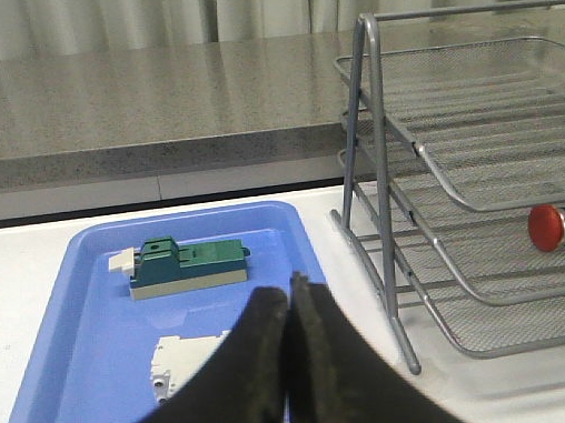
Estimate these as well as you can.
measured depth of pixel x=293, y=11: 52.4 in
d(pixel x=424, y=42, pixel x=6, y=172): 29.3 in
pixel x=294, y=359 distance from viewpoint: 3.9 in
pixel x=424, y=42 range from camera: 40.0 in
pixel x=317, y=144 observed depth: 29.4 in
